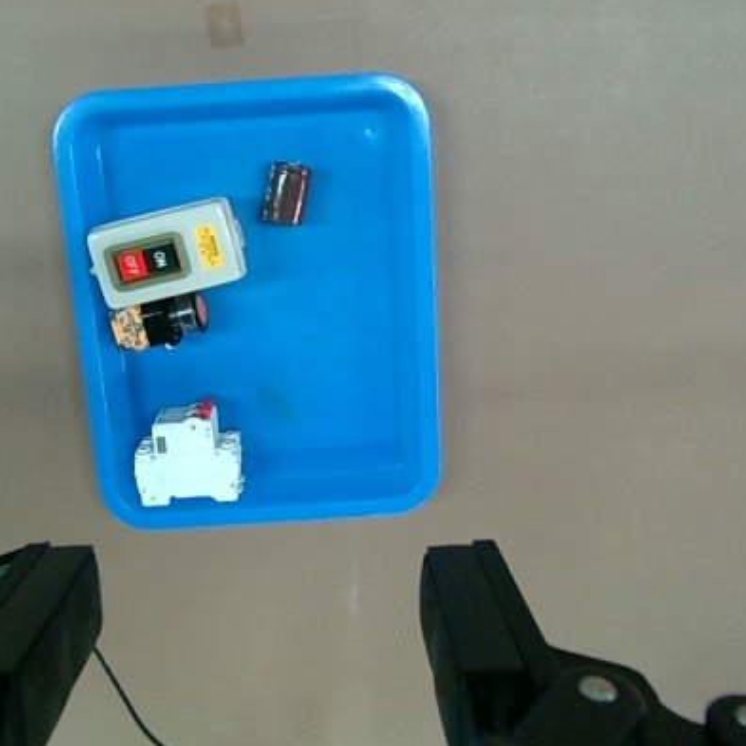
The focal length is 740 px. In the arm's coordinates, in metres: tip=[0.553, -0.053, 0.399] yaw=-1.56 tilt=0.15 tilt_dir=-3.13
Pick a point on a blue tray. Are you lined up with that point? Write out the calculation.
Blue tray: at (316, 352)
Spot straight below the gripper: (293, 259)
Error right in the image ≈ 0.016 m
Error up in the image ≈ -0.073 m
Image right, in the arm's axes = (cos(yaw), sin(yaw)) = (cos(-1.56), sin(-1.56)) = (0.011, -1.000)
Image up, in the arm's axes = (-sin(yaw), cos(yaw)) = (1.000, 0.011)
Move = error right × image right + error up × image up = 0.016 × (0.011, -1.000) + (-0.073) × (1.000, 0.011) = (-0.073, -0.017) m
Target = tip + move = (0.553, -0.053) + (-0.073, -0.017) = (0.480, -0.070) m
Distance to move = √((-0.073)² + (-0.017)²) = 0.075 m
Lined up (within 0.02 m)? 0.075 ≥ 0.02, so no
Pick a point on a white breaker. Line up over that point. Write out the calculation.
White breaker: at (185, 458)
Spot straight below the gripper: (293, 259)
Error right in the image ≈ -0.084 m
Error up in the image ≈ -0.143 m
Image right, in the arm's axes = (cos(yaw), sin(yaw)) = (cos(-1.56), sin(-1.56)) = (0.011, -1.000)
Image up, in the arm's axes = (-sin(yaw), cos(yaw)) = (1.000, 0.011)
Move = error right × image right + error up × image up = -0.084 × (0.011, -1.000) + (-0.143) × (1.000, 0.011) = (-0.144, 0.082) m
Target = tip + move = (0.553, -0.053) + (-0.144, 0.082) = (0.409, 0.029) m
Distance to move = √((-0.144)² + 0.082²) = 0.166 m
Lined up before the move (within 0.02 m)? 0.166 ≥ 0.02, so no
